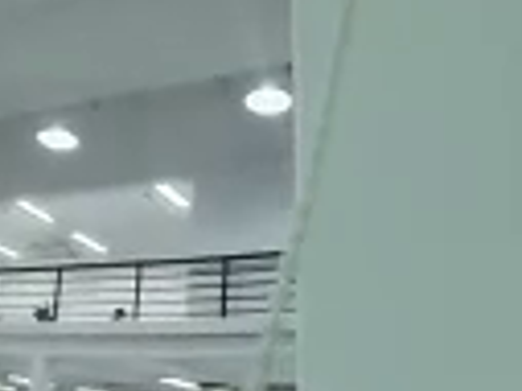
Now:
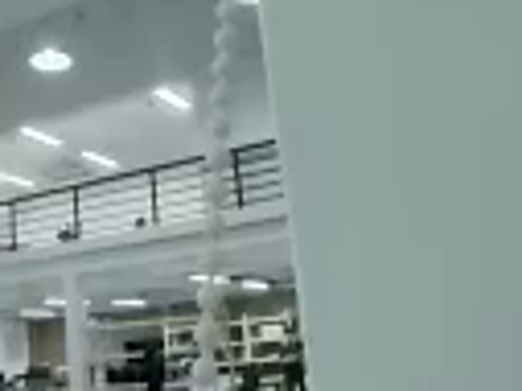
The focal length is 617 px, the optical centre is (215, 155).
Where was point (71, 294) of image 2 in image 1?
[38, 374]
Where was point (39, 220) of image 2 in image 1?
[18, 294]
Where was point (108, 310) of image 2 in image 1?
out of view
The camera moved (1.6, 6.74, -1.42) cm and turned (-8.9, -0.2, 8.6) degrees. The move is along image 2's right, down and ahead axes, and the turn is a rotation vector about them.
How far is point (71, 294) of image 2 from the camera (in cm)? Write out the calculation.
In image 1: (38, 374)
Lens distortion: too large to triangulate
Depth by eye: about 477.1 cm
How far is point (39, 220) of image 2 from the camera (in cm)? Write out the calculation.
In image 1: (18, 294)
Lens distortion: too large to triangulate
Depth by eye: about 478.2 cm
